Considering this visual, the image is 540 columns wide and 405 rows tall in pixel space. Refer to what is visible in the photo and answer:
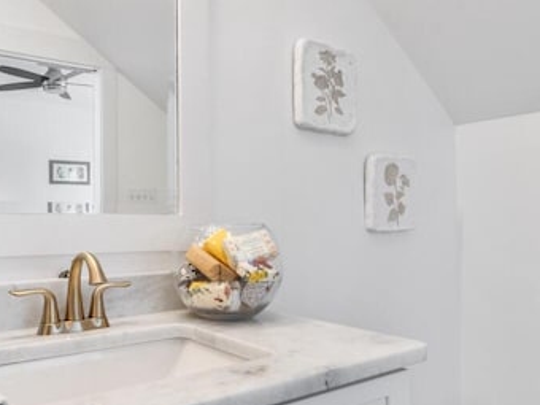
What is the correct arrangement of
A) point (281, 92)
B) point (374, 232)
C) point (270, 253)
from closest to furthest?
point (270, 253), point (281, 92), point (374, 232)

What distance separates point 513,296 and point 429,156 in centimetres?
58

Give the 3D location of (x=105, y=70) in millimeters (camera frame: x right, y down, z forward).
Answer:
(-396, -317, 1176)

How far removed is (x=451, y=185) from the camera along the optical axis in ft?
7.01

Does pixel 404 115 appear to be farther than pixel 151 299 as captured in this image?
Yes

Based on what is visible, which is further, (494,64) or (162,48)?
(494,64)

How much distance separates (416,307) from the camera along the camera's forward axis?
194cm

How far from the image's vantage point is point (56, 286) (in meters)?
1.01

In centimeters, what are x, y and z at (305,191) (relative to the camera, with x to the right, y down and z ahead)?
(10, -3, 158)

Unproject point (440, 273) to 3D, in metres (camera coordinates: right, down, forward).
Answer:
(0.63, 0.27, 2.05)

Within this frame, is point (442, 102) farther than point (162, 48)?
Yes

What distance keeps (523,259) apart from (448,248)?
242 millimetres

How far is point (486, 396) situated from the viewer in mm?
2042

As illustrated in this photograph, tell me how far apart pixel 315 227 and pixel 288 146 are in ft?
0.87

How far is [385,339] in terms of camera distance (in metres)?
1.00

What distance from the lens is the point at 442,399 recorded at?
79.7 inches

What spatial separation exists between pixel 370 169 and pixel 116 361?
1107mm

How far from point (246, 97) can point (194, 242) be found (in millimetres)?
491

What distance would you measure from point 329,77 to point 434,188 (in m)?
0.69

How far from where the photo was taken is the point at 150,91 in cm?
124

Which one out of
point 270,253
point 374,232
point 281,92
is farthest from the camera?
point 374,232

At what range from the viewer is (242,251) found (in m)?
1.08

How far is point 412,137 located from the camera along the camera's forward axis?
197 cm
